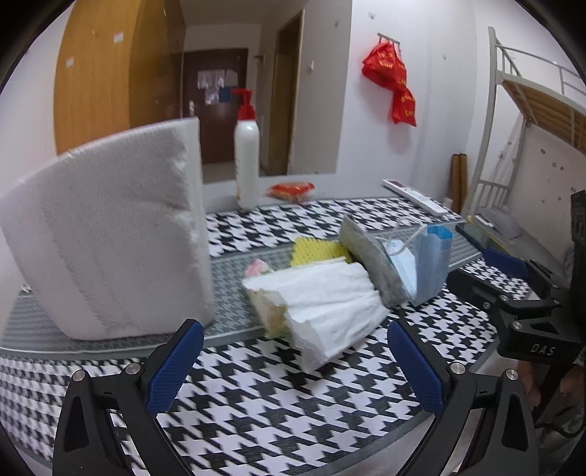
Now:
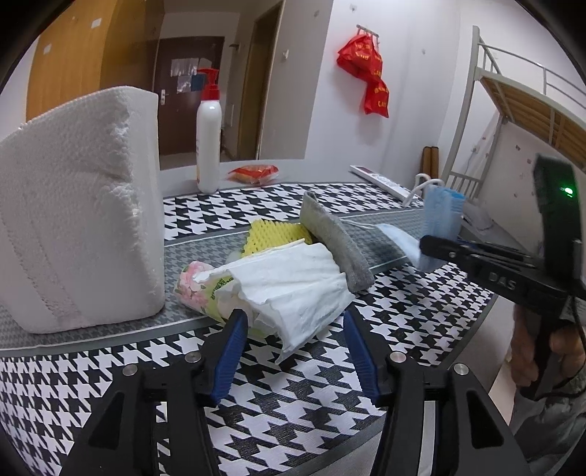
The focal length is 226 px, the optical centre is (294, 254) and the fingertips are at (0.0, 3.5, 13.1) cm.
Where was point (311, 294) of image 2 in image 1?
[344, 313]
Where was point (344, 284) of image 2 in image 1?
[378, 301]
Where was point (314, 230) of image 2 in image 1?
[353, 248]
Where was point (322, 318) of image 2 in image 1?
[356, 333]
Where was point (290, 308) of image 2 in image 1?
[325, 326]
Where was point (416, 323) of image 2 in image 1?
[443, 335]
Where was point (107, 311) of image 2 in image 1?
[159, 323]
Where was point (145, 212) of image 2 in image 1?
[200, 236]
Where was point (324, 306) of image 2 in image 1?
[358, 323]
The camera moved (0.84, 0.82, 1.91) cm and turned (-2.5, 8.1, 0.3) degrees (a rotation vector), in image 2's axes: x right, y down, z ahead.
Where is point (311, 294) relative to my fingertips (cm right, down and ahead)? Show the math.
In image 1: (344, 313)
Lens distortion: small
Without the rotation = (344, 313) rotated by (2.5, -8.1, -0.3) degrees = (311, 301)
Parallax in y = 301 - 294 = 7 px, too small to triangulate
Estimated depth ≈ 13.3 cm
Right of the camera = (x - centre x) × depth / focal length = (311 - 294) × 13.3 / 226 = 1.0 cm
Down from the camera = (y - centre y) × depth / focal length = (294 - 254) × 13.3 / 226 = 2.4 cm
From the fingertips = (right, down, depth) - fingertips = (1.0, 2.4, 13.3) - (0.0, 3.5, 13.1) = (1.0, -1.1, 0.2) cm
If I closed now, would that point be between the fingertips? maybe
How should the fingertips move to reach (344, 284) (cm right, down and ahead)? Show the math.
In image 1: (378, 301)
Lens distortion: small
Without the rotation = (378, 301) rotated by (2.5, -8.1, -0.3) degrees = (343, 289)
Parallax in y = 289 - 284 = 5 px, too small to triangulate
Estimated depth ≈ 18.1 cm
Right of the camera = (x - centre x) × depth / focal length = (344 - 294) × 18.1 / 226 = 4.0 cm
Down from the camera = (y - centre y) × depth / focal length = (284 - 254) × 18.1 / 226 = 2.4 cm
From the fingertips = (right, down, depth) - fingertips = (4.0, 2.4, 18.1) - (0.0, 3.5, 13.1) = (4.0, -1.1, 5.0) cm
If I closed now, would that point be between the fingertips? no
